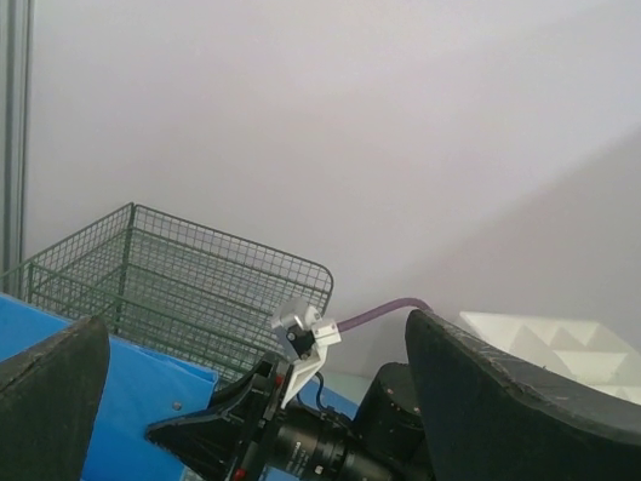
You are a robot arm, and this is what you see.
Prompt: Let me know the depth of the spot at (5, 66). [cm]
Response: 61.1 centimeters.

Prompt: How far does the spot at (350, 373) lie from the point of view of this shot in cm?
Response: 91.4 centimeters.

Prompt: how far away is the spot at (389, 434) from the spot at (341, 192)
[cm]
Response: 45.4 centimeters.

